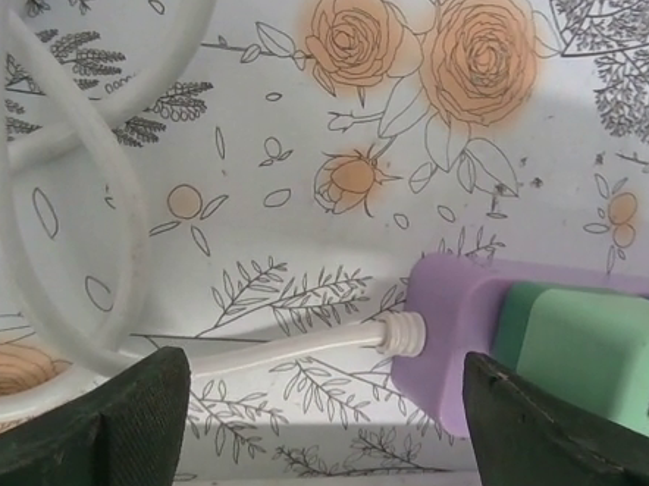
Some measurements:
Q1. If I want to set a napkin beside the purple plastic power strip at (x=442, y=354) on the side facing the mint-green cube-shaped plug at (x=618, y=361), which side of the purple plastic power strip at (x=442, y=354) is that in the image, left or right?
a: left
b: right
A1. b: right

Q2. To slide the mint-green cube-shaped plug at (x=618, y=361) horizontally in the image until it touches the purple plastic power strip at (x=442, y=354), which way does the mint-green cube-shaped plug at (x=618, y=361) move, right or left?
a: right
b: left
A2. b: left

